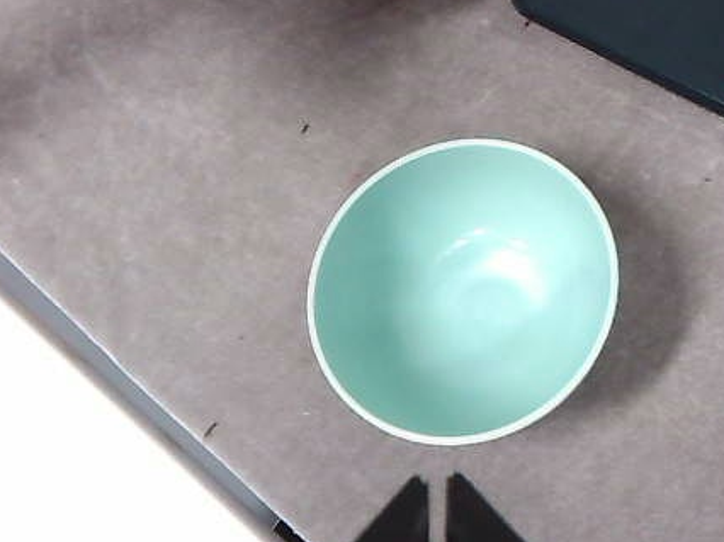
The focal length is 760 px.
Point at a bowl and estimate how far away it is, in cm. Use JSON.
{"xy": [463, 289], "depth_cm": 34.5}
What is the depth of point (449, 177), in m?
0.321
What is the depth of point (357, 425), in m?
0.342
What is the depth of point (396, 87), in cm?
38.5
